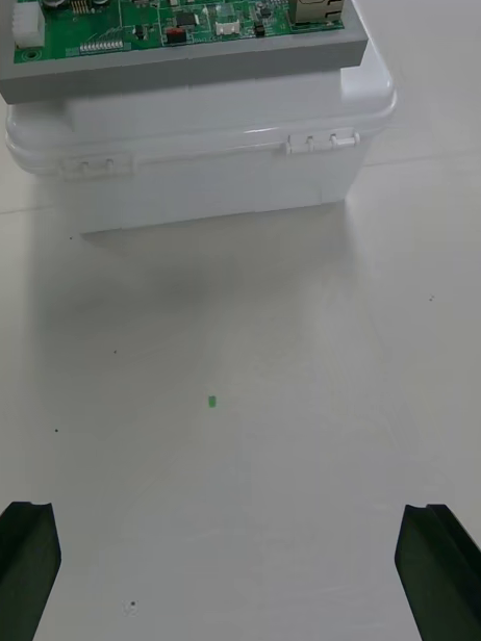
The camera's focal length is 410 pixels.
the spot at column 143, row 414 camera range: 29 centimetres
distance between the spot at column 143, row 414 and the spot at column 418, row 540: 23 centimetres
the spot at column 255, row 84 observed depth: 23 centimetres
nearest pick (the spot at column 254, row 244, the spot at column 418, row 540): The spot at column 418, row 540
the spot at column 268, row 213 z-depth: 36 centimetres
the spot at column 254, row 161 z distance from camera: 29 centimetres
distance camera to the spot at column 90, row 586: 25 centimetres
